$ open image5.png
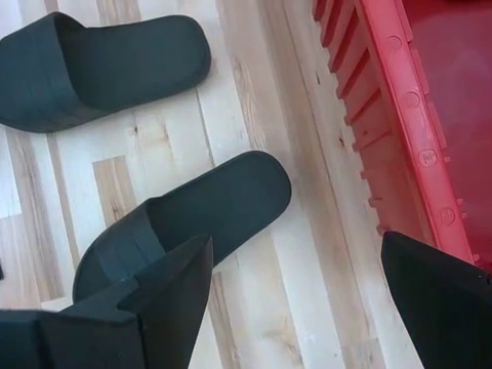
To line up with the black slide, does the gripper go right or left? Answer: left
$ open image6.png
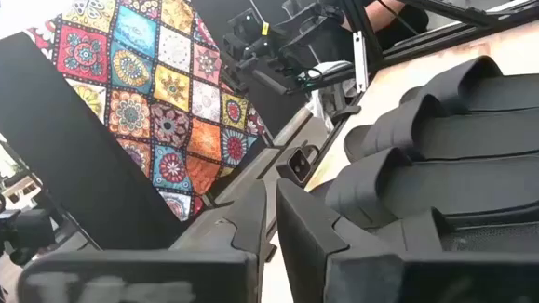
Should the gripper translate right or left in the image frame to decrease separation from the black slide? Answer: right
